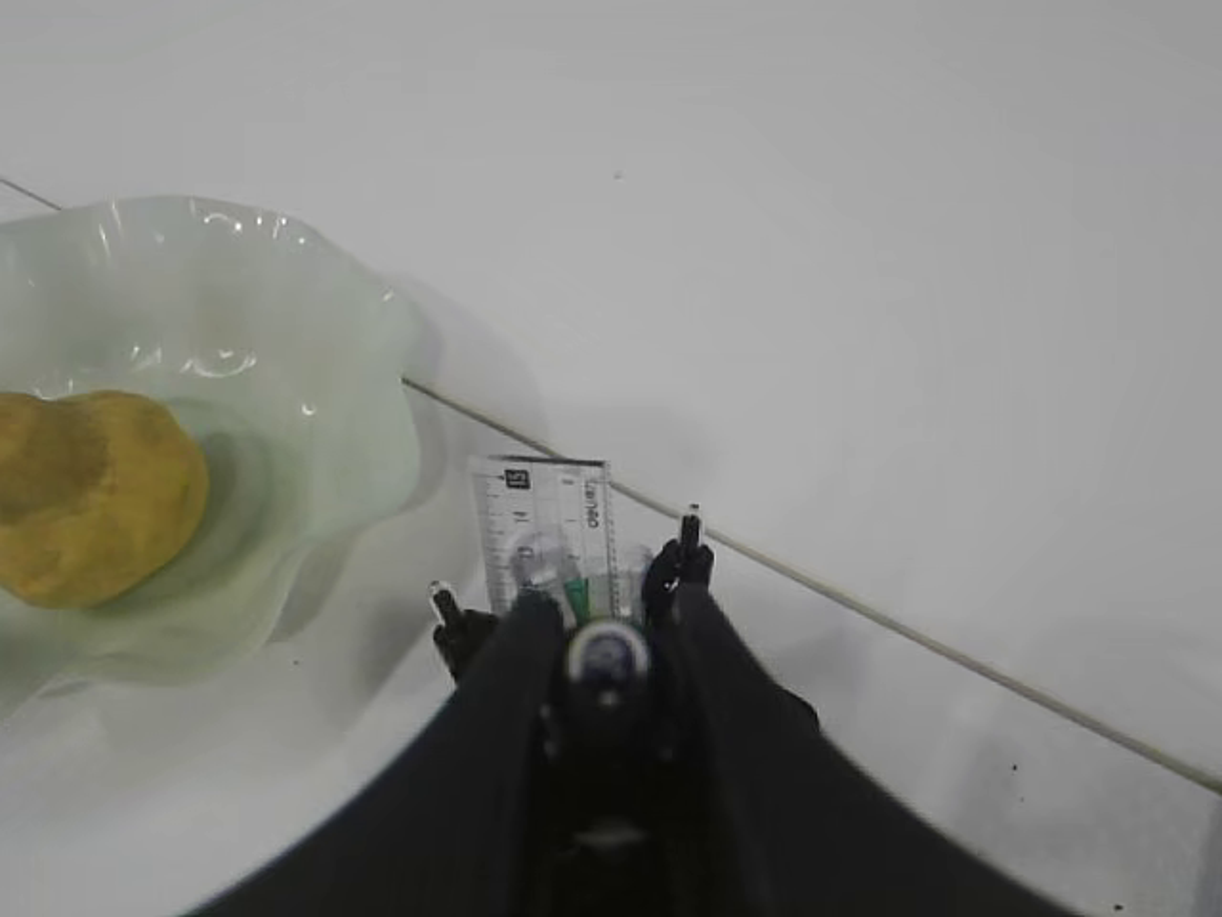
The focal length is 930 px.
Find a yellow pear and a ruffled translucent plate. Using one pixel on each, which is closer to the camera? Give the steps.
Yellow pear: pixel (104, 478), depth: about 29.7 cm
Ruffled translucent plate: pixel (210, 306), depth: about 38.9 cm
Depths: 29.7 < 38.9
Answer: yellow pear
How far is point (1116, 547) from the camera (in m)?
0.357
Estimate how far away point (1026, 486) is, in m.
0.373
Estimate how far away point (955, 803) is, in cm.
29.8
